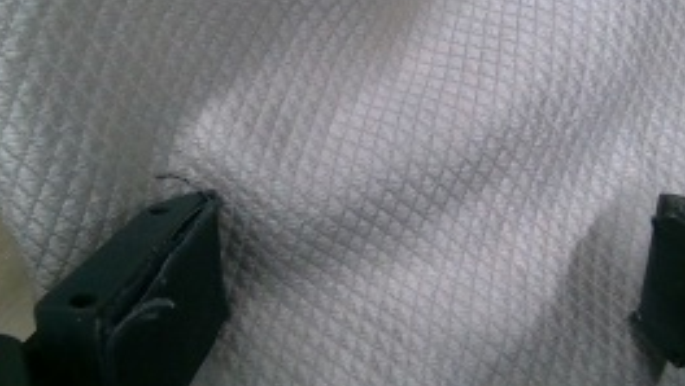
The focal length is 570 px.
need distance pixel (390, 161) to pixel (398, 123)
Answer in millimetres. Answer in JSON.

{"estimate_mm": 7}

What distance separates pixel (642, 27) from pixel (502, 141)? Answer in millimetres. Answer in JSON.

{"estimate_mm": 40}

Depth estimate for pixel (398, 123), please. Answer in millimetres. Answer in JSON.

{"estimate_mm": 96}

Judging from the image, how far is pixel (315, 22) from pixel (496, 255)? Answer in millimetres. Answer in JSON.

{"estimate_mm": 54}

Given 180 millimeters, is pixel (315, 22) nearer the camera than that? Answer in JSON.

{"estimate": true}

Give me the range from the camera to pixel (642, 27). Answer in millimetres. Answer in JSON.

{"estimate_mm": 113}

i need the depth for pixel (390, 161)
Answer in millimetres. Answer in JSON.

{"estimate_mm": 94}

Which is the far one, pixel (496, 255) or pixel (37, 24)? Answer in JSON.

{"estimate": "pixel (496, 255)"}

